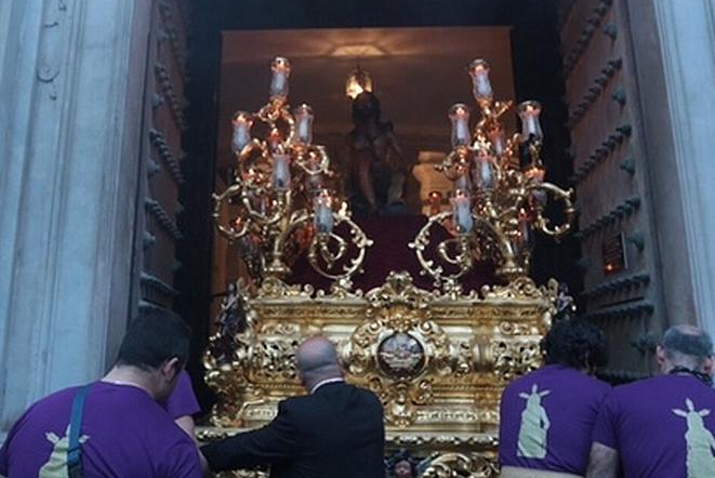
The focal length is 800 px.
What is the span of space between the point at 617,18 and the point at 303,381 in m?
4.33

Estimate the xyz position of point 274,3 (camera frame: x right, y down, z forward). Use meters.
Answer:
(-1.13, -3.17, 10.54)

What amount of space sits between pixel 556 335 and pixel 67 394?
2.36 meters

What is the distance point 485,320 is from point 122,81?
9.70 feet

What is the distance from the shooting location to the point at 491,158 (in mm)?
6030

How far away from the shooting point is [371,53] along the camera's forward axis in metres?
12.2

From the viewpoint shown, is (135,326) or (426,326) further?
(426,326)

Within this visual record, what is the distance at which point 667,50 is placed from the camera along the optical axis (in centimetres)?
543

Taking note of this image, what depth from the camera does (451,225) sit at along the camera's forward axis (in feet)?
20.0

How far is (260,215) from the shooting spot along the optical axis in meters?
5.99

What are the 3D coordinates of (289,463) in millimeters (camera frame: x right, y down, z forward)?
(-291, 932, 3449)

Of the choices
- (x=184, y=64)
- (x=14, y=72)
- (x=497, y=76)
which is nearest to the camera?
(x=14, y=72)

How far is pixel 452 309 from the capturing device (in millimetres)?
5590

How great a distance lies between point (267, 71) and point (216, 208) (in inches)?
262

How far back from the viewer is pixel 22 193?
513cm

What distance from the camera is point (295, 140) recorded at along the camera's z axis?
6.23m

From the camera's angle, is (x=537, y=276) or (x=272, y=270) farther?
(x=537, y=276)

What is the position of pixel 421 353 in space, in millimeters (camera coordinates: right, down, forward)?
(410, 736, 5373)

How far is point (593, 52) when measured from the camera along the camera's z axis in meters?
7.29

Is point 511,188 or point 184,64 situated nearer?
point 511,188

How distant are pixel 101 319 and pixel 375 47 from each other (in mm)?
8060

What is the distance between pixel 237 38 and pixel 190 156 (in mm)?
3715

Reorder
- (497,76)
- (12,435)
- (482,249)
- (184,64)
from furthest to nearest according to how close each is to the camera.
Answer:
1. (497,76)
2. (184,64)
3. (482,249)
4. (12,435)
